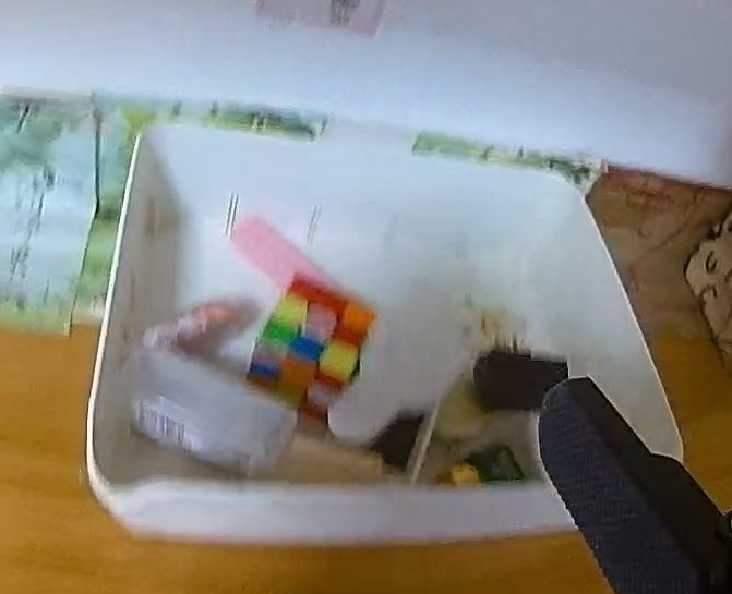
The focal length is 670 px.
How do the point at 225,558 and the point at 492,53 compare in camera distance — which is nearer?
the point at 225,558

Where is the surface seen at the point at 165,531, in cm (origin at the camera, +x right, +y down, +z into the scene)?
(-9.9, 12.5, 32.4)

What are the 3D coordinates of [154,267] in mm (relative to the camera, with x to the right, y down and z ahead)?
(-140, -18, 431)

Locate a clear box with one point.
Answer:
(212,420)

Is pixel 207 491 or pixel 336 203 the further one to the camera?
pixel 336 203

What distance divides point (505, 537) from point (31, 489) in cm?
27.2

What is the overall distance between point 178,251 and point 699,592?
1.374 ft

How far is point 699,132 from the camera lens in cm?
48.1

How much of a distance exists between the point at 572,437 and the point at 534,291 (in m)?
0.418

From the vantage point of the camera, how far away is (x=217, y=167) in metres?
0.430

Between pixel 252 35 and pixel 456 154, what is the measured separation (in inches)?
6.52

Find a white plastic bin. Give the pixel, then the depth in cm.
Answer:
(146, 512), 29.3 cm

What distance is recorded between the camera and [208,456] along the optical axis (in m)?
0.332

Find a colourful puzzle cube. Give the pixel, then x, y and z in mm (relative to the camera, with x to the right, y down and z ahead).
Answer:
[310,349], at (-30, 29, 365)

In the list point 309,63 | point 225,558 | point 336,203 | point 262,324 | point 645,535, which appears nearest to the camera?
point 645,535

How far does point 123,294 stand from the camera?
346 mm

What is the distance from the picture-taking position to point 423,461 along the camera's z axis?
38.1 centimetres

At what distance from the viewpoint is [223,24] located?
35.7 cm

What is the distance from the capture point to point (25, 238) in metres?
0.415

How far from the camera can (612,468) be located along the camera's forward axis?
0.306ft
